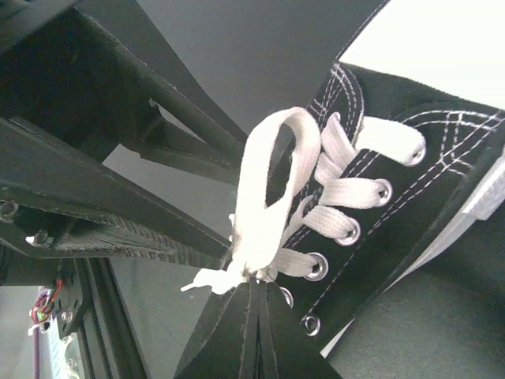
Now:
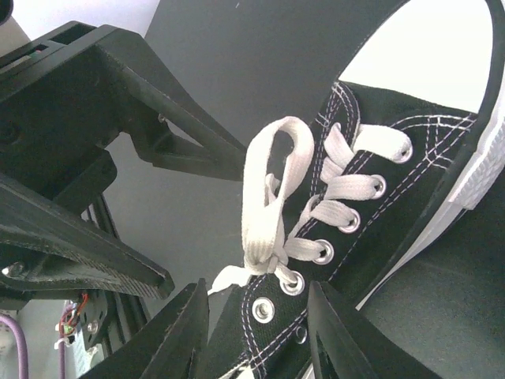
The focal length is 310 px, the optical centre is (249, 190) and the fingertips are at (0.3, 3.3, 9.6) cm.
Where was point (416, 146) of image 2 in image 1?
[430, 147]
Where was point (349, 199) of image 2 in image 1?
[348, 207]
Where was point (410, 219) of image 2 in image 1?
[417, 230]
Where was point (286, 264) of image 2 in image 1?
[275, 278]
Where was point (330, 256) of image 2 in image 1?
[323, 271]
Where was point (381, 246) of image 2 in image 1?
[381, 260]
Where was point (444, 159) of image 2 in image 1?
[463, 163]
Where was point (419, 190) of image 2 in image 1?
[429, 198]
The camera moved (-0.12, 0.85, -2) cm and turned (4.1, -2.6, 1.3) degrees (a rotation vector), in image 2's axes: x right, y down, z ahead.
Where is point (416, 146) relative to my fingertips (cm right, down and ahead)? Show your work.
Same point in image 1: (430, 147)
Lens distortion: small
With the camera's turn undone = (430, 147) rotated by (-4.1, 2.6, -1.3) degrees = (447, 164)
Parallax in x = 447 - 416 = 31 px
Pixels from centre = 447 - 249 = 198 px
Depth = (focal length × move right - pixels from centre × move ahead) / parallax = (310 × (-0.12) - 198 × (-2)) / 31 = (-37.2 - (-396)) / 31 = 358.8 / 31 = 11.6 cm
Right of the camera = (x - centre x) × depth / focal length = (416 - 249) × 11.6 / 310 = 6.2 cm
Down from the camera = (y - centre y) × depth / focal length = (146 - 190) × 11.6 / 310 = -1.6 cm
From the fingertips = (right, down, depth) - fingertips = (6.2, -1.6, 11.6) - (0.3, 3.3, 9.6) = (5.9, -4.9, 2.0) cm
Between the fingers? no
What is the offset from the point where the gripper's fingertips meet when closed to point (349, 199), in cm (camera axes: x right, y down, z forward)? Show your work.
Same point in image 1: (348, 207)
Lens distortion: small
With the camera's turn undone = (348, 207) rotated by (-4.1, 2.6, -1.3) degrees = (365, 227)
Parallax in y = 227 - 199 = 28 px
Pixels from centre = 227 - 190 = 37 px
Depth = (focal length × move down - pixels from centre × move ahead) / parallax = (310 × 0.85 - 37 × (-2)) / 28 = (263.5 - (-74)) / 28 = 337.5 / 28 = 12.1 cm
Right of the camera = (x - centre x) × depth / focal length = (349 - 249) × 12.1 / 310 = 3.9 cm
Down from the camera = (y - centre y) × depth / focal length = (199 - 190) × 12.1 / 310 = 0.4 cm
From the fingertips = (right, down, depth) - fingertips = (3.9, 0.4, 12.1) - (0.3, 3.3, 9.6) = (3.6, -2.9, 2.5) cm
Between the fingers? no
